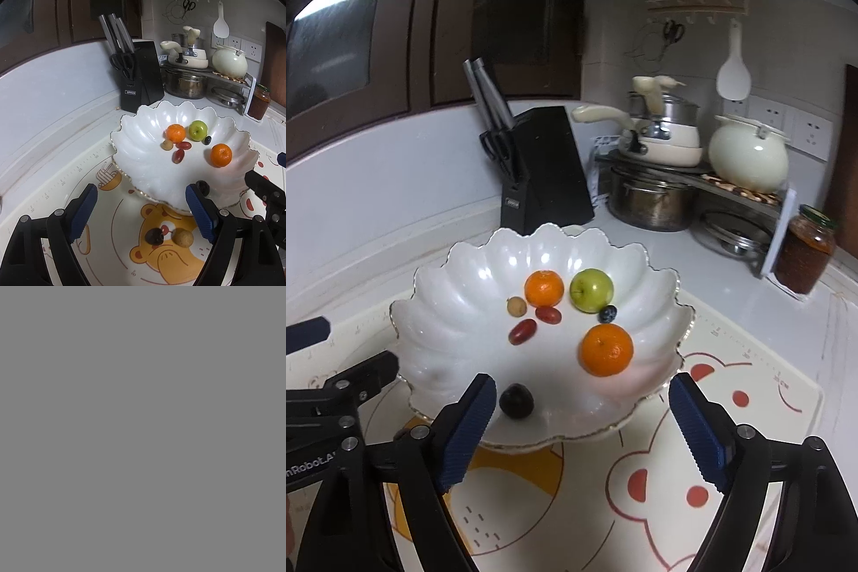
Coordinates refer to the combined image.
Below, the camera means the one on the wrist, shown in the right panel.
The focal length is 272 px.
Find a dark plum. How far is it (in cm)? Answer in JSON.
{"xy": [516, 400], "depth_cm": 19.9}
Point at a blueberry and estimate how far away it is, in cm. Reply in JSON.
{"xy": [608, 314], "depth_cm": 28.7}
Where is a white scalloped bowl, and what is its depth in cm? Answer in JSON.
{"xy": [454, 316], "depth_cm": 28.6}
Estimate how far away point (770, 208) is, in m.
0.332
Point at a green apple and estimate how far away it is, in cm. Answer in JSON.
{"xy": [591, 291], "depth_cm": 28.7}
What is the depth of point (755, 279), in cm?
40.4
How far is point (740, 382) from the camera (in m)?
0.245
